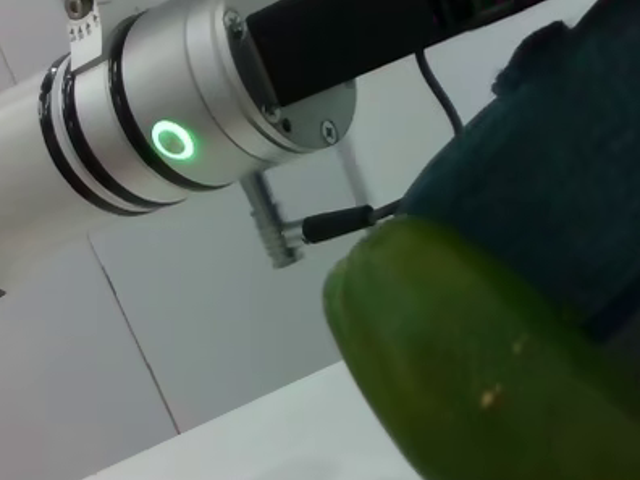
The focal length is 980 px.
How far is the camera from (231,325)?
140.5 cm

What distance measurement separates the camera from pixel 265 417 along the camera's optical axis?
709 millimetres

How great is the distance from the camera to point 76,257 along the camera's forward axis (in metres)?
1.35

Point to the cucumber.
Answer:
(534,442)

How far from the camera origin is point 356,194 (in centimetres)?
136.6

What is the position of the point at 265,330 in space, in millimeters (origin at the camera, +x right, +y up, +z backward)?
(-78, -131, -1412)

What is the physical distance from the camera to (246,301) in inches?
54.97

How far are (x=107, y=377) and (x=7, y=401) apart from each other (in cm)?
14.3

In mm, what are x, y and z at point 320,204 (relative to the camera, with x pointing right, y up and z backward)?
(1, 49, -1367)

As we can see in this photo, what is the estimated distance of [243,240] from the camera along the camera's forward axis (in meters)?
1.37

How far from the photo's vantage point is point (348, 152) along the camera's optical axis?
52.81 inches

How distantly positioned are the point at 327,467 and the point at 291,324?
2.718ft

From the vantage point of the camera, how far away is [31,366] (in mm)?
1394

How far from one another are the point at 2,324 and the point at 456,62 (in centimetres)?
78.7

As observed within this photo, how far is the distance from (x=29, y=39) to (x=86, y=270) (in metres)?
0.31
